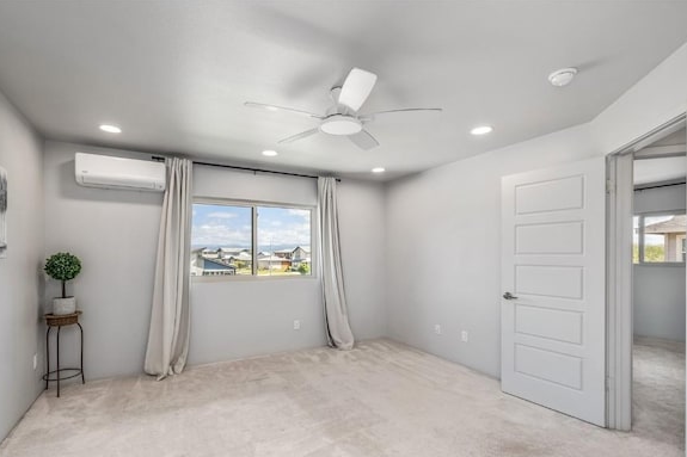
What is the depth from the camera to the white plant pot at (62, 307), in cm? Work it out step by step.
Edge pixels: (52, 305), (76, 305)
True span parallel to the image plane ~ 21.7 cm
Span in pixels = 76 - 52 = 24 px
Focal length ~ 340 px
Distance = focal length * true span / span in pixels = 340 * 21.7 / 24 = 307.4 cm
